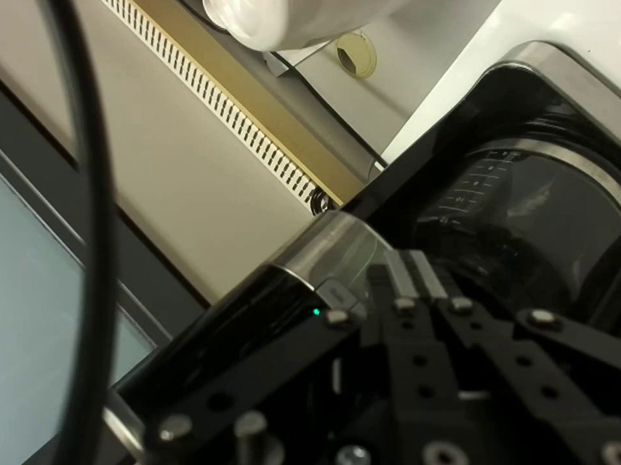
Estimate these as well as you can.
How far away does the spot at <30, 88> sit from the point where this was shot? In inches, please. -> about 24.5 inches
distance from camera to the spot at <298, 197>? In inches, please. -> about 25.9 inches
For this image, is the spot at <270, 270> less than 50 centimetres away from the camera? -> yes
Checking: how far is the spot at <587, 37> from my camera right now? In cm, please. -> about 30.2 centimetres
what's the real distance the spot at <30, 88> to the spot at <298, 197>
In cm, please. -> about 37.4 centimetres
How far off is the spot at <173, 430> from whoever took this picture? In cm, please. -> about 8.4 centimetres
